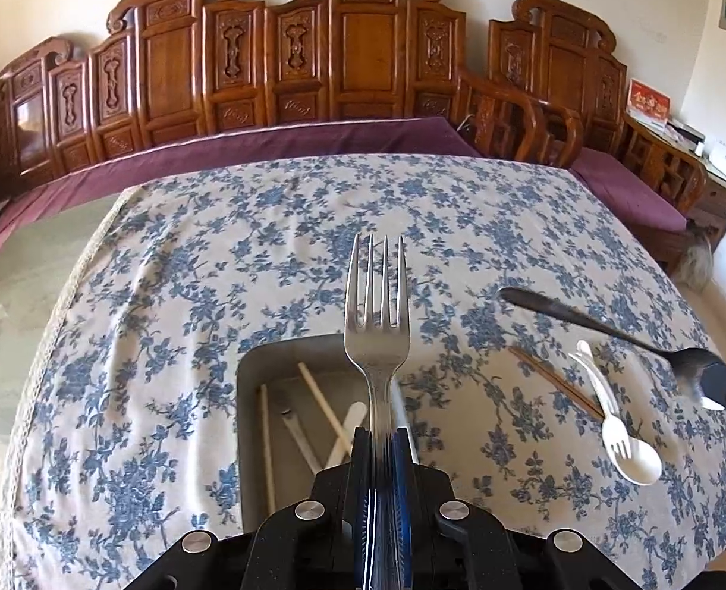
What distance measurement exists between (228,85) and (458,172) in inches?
36.70

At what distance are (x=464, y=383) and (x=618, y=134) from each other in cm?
162.8

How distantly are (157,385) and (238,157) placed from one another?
83.0 cm

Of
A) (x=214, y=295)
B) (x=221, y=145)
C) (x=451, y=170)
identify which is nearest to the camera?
(x=214, y=295)

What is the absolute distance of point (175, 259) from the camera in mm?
454

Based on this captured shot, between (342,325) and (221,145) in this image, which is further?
(221,145)

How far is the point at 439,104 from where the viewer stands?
1212mm

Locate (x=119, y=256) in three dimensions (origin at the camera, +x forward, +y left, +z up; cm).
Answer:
(46.5, 36.9, 7.1)

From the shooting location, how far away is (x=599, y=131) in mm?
1270

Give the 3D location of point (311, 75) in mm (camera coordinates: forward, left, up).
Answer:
(1112, 185, 779)

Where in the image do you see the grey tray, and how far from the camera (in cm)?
(247,419), 26.0 cm

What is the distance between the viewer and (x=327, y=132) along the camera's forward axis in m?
1.09

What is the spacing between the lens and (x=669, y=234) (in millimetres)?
928

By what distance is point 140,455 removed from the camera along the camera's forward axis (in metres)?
0.26

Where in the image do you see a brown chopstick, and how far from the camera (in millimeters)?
(561, 383), 328 millimeters

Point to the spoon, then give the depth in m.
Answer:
(590, 324), 0.391 m

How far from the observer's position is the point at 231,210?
53.9 centimetres

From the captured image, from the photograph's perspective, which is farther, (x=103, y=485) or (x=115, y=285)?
(x=115, y=285)

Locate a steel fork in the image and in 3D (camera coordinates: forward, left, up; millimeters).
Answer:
(377, 348), at (144, -6, -21)

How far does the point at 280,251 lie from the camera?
18.18 inches

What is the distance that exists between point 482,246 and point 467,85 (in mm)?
941

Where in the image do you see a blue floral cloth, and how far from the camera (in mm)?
[203, 276], 428 mm
